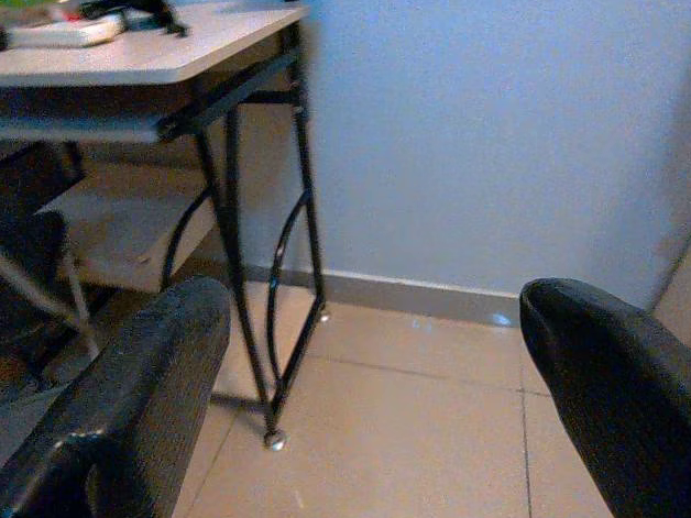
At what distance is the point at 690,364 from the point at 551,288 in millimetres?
29

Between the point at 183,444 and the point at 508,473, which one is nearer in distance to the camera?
the point at 183,444

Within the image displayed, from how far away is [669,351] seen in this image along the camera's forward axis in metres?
0.066

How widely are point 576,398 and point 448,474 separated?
810 millimetres

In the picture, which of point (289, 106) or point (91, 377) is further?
point (289, 106)

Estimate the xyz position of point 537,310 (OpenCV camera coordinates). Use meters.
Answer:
(0.040, 0.011, 0.093)

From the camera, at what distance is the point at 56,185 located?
41.48 inches

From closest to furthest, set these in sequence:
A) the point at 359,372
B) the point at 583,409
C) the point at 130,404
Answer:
1. the point at 130,404
2. the point at 583,409
3. the point at 359,372

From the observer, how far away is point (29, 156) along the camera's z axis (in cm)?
96.7

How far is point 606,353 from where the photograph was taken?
73 millimetres

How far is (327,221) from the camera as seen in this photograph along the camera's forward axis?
3.278 feet

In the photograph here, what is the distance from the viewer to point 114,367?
64 millimetres

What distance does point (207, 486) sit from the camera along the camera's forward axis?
0.814 meters

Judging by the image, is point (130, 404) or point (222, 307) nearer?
point (130, 404)

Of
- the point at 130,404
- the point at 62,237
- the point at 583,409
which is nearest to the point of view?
the point at 130,404

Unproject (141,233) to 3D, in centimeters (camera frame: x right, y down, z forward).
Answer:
(-42.4, -5.3, 91.3)

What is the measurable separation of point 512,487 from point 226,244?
2.092 ft

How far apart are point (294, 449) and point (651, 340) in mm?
869

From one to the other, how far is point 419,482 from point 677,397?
2.714 ft

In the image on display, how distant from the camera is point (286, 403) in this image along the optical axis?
91.7 centimetres

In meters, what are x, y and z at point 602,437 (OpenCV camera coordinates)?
(0.044, 0.031, 0.076)

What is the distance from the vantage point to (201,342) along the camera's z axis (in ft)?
0.267

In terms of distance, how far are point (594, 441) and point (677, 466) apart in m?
0.018
